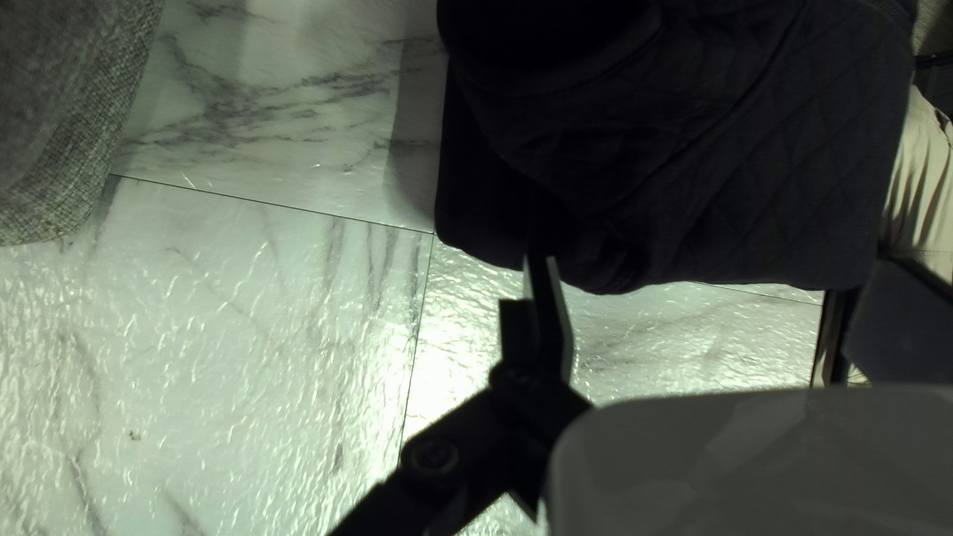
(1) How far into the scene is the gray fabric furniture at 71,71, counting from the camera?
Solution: about 125 mm
